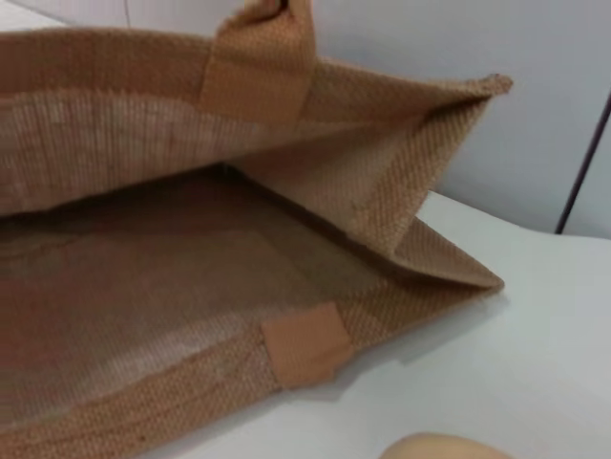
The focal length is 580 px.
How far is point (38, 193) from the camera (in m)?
0.283
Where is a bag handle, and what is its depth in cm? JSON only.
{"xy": [260, 69], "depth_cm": 22.0}
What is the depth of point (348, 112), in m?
0.235
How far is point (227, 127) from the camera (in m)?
0.247
